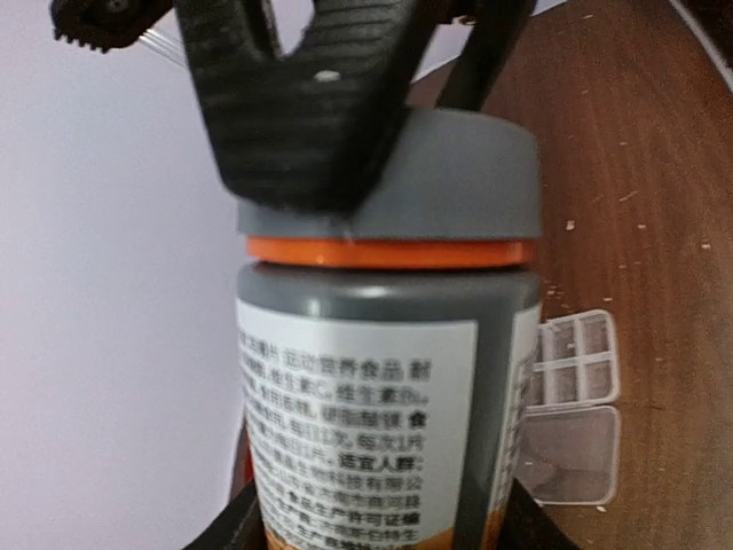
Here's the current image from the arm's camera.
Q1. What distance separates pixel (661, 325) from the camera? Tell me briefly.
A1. It's 214 mm away.

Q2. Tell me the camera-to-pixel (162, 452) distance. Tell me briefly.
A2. It's 515 mm away.

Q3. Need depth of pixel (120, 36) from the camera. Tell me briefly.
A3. Looks like 92 mm.

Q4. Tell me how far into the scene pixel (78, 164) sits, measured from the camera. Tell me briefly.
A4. The camera is 494 mm from pixel (78, 164).

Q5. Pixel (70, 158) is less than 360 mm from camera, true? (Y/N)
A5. N

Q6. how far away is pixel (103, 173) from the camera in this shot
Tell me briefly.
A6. Roughly 524 mm from the viewpoint.

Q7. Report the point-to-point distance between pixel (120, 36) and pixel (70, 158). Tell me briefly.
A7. Around 597 mm, point to point.

